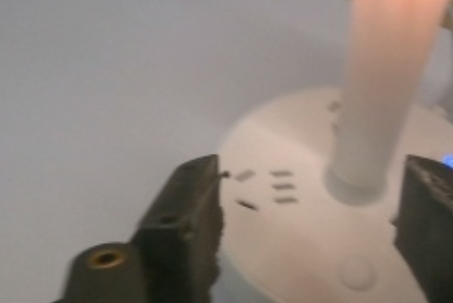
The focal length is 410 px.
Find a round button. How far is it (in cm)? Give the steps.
Position in the image: (359, 274)
Edge pixels: (351, 257), (363, 288)
Span in pixels = √((363 − 351)² + (288 − 257)²) = 33 px
Physical span ≈ 1.1 cm
Distance from the camera = focal length × physical span ÷ span in pixels = 410 × 1.1 ÷ 33 = 13.7 cm
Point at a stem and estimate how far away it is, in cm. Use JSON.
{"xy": [383, 84], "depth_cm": 11.1}
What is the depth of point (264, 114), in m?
0.18
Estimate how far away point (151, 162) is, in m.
0.20
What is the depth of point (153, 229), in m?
0.07
